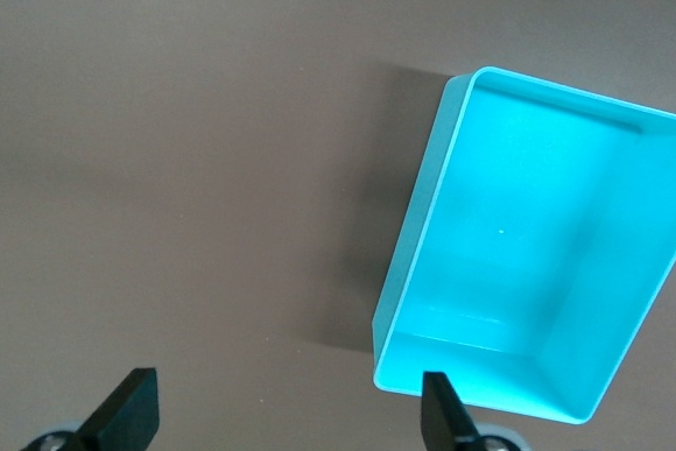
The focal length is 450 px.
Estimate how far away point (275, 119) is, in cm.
46.6
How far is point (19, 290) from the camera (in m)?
0.52
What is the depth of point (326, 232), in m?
0.51
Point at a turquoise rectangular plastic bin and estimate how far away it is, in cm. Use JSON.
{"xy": [549, 216], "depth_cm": 50.6}
